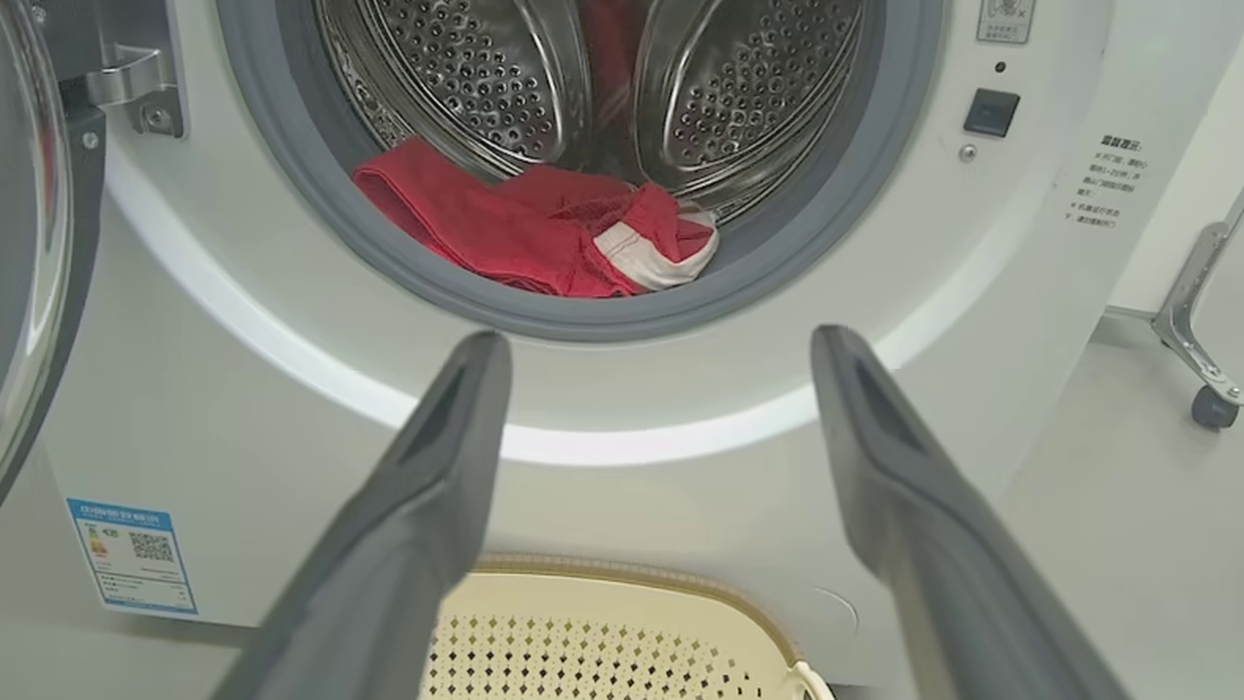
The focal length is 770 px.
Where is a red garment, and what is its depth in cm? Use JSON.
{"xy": [530, 248], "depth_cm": 43.4}
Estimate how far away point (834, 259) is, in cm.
39.5
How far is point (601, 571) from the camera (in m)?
0.470
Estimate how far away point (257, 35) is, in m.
0.337
